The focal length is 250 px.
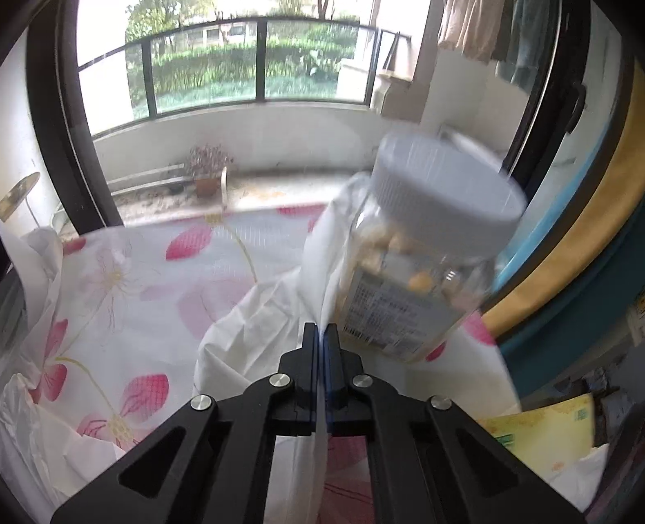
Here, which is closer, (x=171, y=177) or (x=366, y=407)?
(x=366, y=407)

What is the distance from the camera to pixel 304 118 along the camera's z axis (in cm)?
141.8

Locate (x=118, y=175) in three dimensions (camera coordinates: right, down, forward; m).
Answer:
(-1.477, -0.638, 1.304)

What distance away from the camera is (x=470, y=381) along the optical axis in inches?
5.40

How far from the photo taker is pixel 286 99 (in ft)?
4.596

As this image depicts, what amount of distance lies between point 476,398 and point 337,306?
4.70 inches

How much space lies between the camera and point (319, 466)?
0.100 meters

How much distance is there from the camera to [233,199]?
56.31 inches

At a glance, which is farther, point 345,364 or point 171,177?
point 171,177

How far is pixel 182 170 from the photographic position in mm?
1377

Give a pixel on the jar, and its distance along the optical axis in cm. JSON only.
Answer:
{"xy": [420, 267], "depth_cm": 9.6}

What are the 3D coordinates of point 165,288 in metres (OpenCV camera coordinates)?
(-0.124, 0.021, 0.170)

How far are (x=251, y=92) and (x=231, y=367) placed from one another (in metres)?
1.703

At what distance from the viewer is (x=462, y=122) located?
1480 mm

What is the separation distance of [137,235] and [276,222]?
5.80 inches

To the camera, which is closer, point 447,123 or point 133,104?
point 133,104

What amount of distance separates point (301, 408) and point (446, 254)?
7.4 cm

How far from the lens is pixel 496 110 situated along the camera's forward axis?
1.222 m
